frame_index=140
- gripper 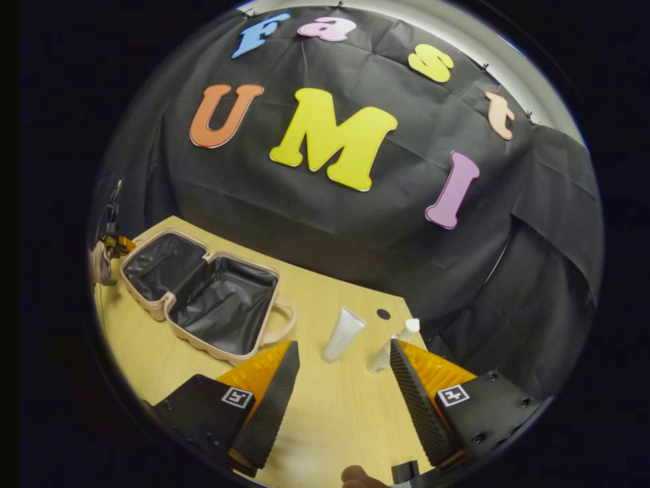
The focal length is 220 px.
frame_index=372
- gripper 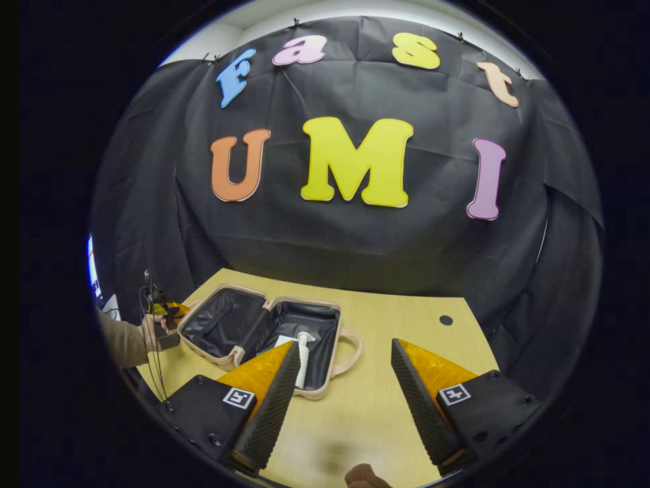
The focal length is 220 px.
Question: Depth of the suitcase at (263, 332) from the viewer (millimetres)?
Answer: ~547 millimeters.

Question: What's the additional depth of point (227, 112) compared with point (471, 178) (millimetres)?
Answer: ~167 millimeters.

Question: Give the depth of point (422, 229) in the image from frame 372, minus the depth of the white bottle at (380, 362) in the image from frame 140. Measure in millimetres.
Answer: 264 millimeters.

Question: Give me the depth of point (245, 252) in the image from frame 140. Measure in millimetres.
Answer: ~824 millimeters.

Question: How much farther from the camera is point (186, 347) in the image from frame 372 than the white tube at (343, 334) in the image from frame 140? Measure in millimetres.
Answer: 100 millimeters.

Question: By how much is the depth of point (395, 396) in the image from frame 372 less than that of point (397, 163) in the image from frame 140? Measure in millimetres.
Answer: 300 millimeters.

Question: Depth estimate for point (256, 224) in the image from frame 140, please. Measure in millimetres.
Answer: ~808 millimeters.

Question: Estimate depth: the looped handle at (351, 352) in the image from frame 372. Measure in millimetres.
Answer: ~544 millimeters.

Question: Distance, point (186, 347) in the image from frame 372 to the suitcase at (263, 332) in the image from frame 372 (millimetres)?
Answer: ~273 millimeters.

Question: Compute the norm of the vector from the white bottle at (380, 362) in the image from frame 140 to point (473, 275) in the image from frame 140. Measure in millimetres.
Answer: ~724 millimeters.

